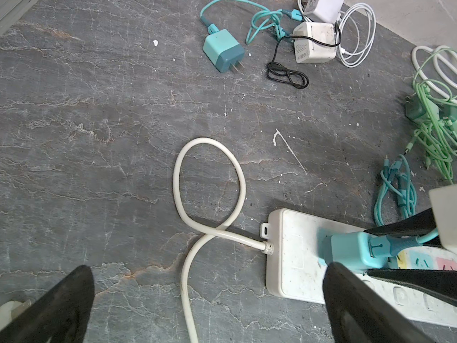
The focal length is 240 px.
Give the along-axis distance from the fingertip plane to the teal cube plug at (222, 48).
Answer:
27.9 cm
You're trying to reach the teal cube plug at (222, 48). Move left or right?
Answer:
right
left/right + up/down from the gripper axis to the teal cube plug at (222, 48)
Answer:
right by 2.1 cm, then up by 5.3 cm
